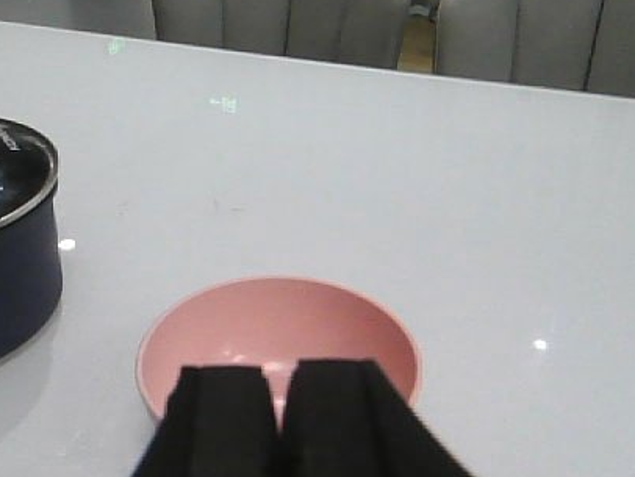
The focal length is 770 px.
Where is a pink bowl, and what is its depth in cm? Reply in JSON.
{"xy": [271, 322], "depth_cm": 42.8}
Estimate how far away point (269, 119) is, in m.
0.790
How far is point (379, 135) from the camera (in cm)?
75.9
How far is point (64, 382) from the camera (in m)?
0.438
